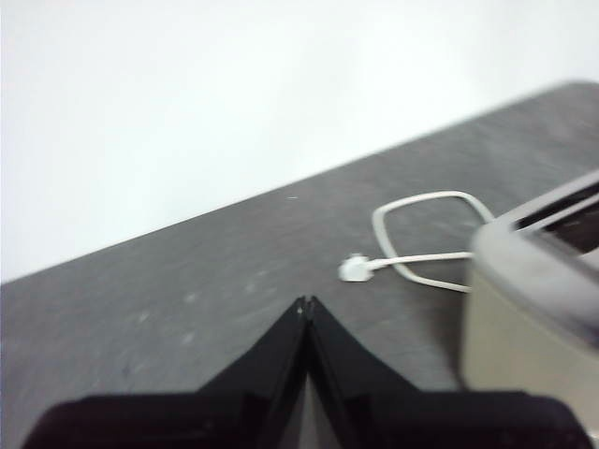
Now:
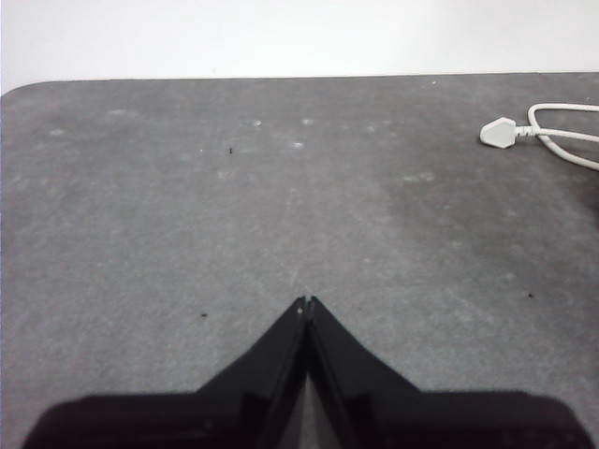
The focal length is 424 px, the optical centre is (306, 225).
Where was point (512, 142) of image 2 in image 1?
[367, 276]
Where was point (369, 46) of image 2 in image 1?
[226, 183]
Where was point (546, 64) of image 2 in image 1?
[382, 147]
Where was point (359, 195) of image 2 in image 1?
hidden
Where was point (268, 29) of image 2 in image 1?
[125, 201]
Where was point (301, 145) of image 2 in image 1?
[190, 341]
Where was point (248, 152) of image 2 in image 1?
[140, 370]
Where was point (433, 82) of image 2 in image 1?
[293, 202]
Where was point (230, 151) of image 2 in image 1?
[122, 375]
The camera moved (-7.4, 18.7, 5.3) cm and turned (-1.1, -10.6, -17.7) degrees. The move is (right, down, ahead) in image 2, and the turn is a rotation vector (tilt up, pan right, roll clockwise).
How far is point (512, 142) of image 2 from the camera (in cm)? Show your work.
Match in image 1: (367, 276)
Lens distortion: small
Without the rotation = (367, 276) rotated by (1.1, 10.6, 17.7) degrees = (430, 299)
Disparity in y = 299 - 142 = 157 px
Pixels from centre = 299 - 225 = 74 px
Depth = (focal length * move down - pixels from centre * move ahead) / disparity = (424 * 18.7 - 74 * 5.3) / 157 = (7928.8 - 392.2) / 157 = 7536.6 / 157 = 48.0 cm
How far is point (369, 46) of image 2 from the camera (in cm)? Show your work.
Match in image 1: (226, 183)
Lens distortion: small
Without the rotation = (226, 183) rotated by (1.1, 10.6, 17.7) degrees = (322, 165)
Disparity in y = 165 - 46 = 119 px
Pixels from centre = 165 - 225 = -60 px
Depth = (focal length * move down - pixels from centre * move ahead) / disparity = (424 * 18.7 - (-60) * 5.3) / 119 = (7928.8 - (-318)) / 119 = 8246.8 / 119 = 69.3 cm
